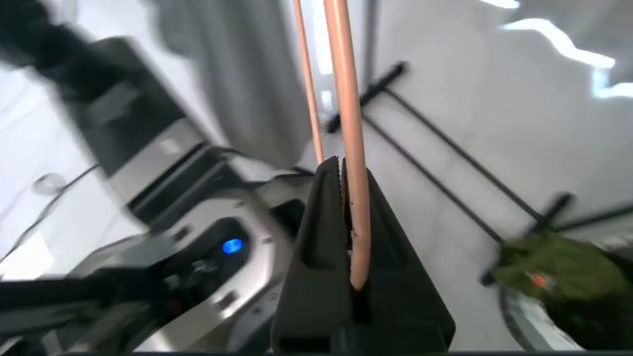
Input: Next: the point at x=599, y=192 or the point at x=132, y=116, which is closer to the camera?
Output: point at x=132, y=116
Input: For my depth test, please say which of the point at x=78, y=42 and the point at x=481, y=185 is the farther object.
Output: point at x=481, y=185
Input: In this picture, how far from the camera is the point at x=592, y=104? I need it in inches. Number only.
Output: 43.5
